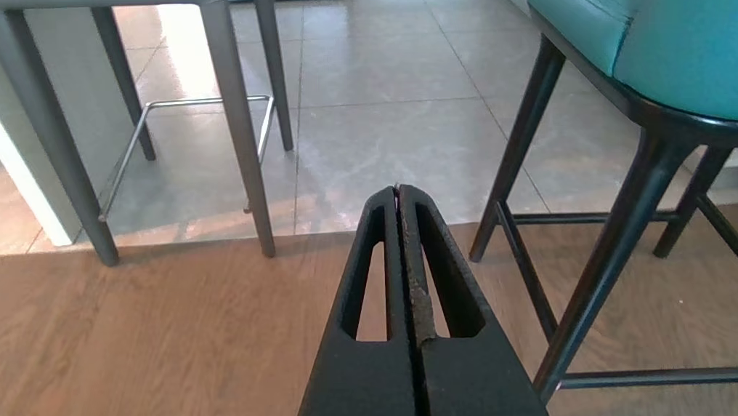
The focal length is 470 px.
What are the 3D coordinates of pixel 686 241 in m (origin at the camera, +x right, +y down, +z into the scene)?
(0.710, 0.074, 1.044)

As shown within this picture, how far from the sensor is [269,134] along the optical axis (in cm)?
141.7

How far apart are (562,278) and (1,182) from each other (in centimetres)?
144.7

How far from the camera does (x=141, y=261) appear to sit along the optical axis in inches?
39.91

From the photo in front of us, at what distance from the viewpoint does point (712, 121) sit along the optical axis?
38.7cm

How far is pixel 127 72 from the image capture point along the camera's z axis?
115.4cm

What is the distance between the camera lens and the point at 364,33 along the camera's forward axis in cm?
204.5

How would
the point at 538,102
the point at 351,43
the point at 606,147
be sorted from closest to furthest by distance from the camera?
the point at 538,102
the point at 606,147
the point at 351,43

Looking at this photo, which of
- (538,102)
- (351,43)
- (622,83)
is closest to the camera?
(622,83)

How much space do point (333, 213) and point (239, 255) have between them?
0.804 ft

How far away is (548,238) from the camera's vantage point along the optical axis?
1.063 meters

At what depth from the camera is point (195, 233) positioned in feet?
3.553

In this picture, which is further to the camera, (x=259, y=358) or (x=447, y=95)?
(x=447, y=95)

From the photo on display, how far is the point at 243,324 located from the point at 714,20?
0.820m

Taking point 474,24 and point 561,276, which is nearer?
point 561,276

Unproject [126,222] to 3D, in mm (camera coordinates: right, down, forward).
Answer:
(-586, 36, 1110)

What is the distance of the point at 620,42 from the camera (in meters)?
0.416

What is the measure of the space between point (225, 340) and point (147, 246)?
0.341 m

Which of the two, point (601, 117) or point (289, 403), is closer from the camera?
point (289, 403)

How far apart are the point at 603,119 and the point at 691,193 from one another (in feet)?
2.089

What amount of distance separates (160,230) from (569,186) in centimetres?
101.9

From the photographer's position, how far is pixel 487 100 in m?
1.558

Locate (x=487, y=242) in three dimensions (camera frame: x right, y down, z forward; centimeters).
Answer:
(24.4, 7.2, 96.5)
